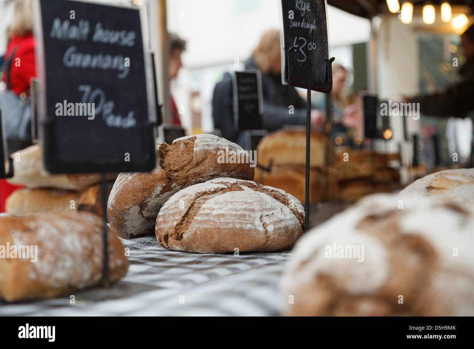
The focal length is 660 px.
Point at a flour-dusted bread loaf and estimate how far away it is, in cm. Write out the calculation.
Position in the image: (171, 179)
Opposite edges: (107, 216), (235, 144)
Span in pixels = √((235 - 107)² + (216 - 144)²) = 147 px
Actual span ≈ 23.8 cm
Depth = focal length × actual span / span in pixels = 660 × 23.8 / 147 = 106.9 cm
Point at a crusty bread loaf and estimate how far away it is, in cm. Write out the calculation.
Position in the image: (229, 218)
Opposite edges: (156, 221), (303, 215)
Span in pixels = √((303 - 156)² + (221 - 215)²) = 147 px
Actual span ≈ 21.7 cm
Depth = focal length × actual span / span in pixels = 660 × 21.7 / 147 = 97.4 cm
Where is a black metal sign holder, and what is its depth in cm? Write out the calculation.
Position in the image: (323, 89)
Opposite edges: (295, 46), (307, 229)
Span in pixels = √((307 - 295)² + (229 - 46)²) = 183 px
Actual span ≈ 28.1 cm
Depth = focal length × actual span / span in pixels = 660 × 28.1 / 183 = 101.3 cm
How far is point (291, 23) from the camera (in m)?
0.97
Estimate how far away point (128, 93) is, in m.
0.80
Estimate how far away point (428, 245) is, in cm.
65.8
